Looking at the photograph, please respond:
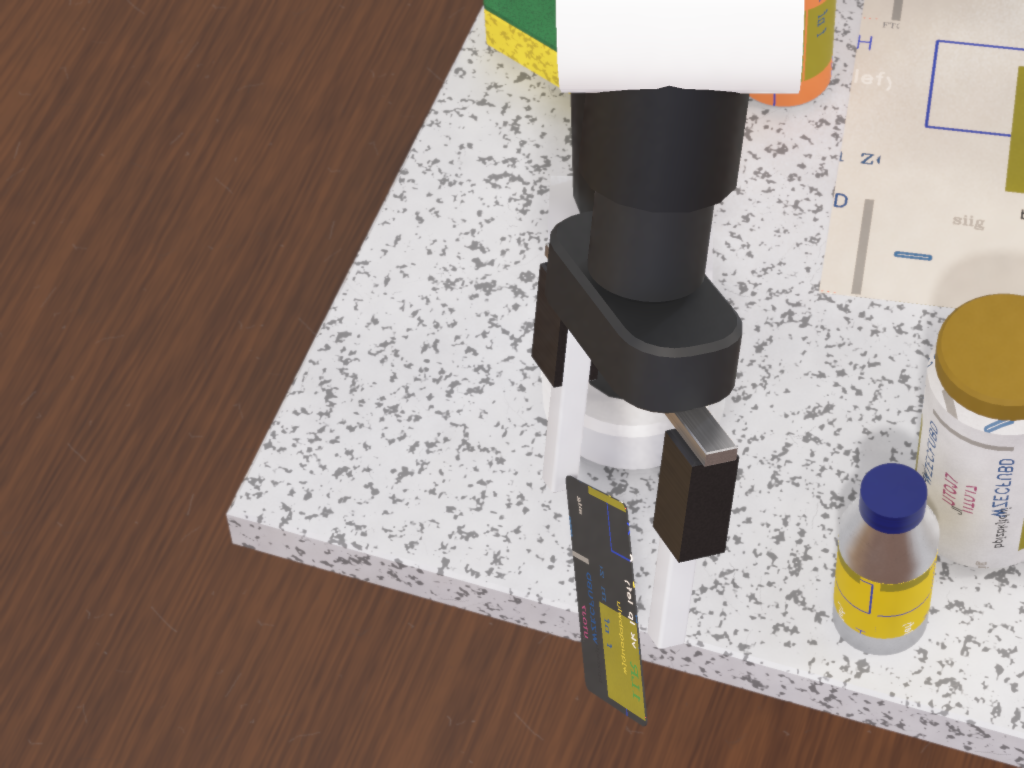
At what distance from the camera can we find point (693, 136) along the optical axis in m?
0.910

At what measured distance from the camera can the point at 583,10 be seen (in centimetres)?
87.6

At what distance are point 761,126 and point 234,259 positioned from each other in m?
0.835

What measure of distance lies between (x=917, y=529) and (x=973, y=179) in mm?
302

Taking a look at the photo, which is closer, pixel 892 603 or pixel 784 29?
pixel 784 29

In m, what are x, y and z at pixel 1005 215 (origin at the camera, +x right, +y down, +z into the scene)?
(0.261, -0.089, 1.498)

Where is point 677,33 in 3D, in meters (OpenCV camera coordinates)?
(0.051, -0.108, 0.878)

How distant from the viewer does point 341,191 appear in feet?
7.662

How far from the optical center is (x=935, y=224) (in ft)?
4.910

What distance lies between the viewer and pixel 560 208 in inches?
51.74

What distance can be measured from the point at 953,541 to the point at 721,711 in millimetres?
694

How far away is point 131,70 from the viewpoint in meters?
2.428

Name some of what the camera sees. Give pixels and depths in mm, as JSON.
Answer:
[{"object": "bottle", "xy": [886, 562], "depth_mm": 1280}]

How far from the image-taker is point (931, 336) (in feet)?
4.765

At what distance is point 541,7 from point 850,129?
0.182 m

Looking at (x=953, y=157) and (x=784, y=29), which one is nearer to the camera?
(x=784, y=29)

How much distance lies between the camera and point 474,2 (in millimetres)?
2459
